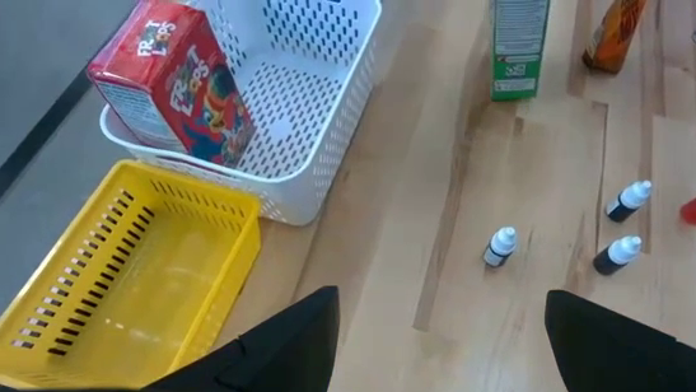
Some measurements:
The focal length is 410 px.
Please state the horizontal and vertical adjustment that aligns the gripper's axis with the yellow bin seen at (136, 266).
Left 218 millimeters / down 76 millimeters.
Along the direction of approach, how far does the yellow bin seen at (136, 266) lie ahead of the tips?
188 millimeters.
